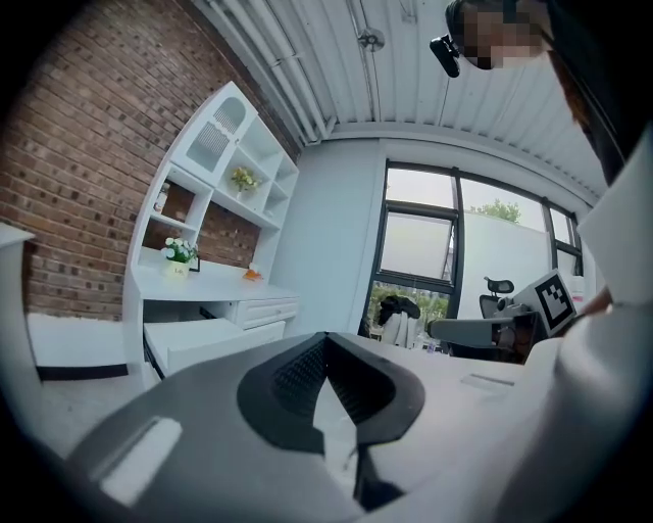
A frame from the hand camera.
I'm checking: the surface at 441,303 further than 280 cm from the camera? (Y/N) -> N
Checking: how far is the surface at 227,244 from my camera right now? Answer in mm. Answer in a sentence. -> From where the picture was taken, the surface at 227,244 is about 1201 mm away.
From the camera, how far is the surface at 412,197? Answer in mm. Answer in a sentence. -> From the viewpoint of this photo, the surface at 412,197 is 1664 mm away.
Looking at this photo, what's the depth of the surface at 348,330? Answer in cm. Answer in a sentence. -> The surface at 348,330 sits 131.9 cm from the camera.
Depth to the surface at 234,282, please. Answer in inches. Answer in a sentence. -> Seen from the camera, the surface at 234,282 lies at a depth of 35.9 in.
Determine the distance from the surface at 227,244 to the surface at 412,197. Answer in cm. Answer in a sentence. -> distance from the surface at 227,244 to the surface at 412,197 is roughly 205.9 cm
